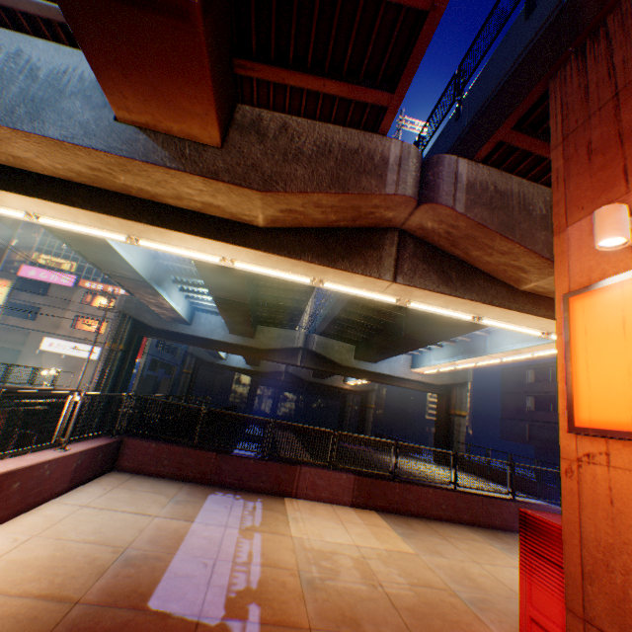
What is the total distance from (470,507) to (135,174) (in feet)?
45.4

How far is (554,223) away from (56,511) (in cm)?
1018

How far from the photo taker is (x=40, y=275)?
123 feet

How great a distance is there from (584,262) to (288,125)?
6107mm

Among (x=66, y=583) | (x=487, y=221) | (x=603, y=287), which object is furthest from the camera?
(x=487, y=221)

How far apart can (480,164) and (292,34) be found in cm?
497

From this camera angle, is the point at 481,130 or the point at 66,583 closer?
the point at 66,583

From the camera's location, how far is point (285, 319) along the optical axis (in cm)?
2661

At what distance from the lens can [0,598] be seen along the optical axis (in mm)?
3793

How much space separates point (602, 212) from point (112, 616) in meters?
7.35

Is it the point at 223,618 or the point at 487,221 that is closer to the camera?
the point at 223,618

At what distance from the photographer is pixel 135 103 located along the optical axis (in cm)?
595

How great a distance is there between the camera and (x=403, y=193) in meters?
7.04

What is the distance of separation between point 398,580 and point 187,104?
9730 mm

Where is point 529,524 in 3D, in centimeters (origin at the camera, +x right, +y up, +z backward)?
(281, -274, -415)

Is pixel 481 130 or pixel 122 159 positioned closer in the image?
pixel 122 159

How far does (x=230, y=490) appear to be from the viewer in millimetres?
9602

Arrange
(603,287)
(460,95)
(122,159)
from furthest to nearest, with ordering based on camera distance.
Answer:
(460,95) > (122,159) > (603,287)

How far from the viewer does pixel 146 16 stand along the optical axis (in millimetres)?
4473

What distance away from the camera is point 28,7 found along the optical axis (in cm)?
583

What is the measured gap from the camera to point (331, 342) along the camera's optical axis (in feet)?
93.9

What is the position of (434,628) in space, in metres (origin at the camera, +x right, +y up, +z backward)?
(1.78, -4.71, -4.76)

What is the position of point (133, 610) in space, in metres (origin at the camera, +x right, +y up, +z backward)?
(-2.31, -3.73, -4.00)
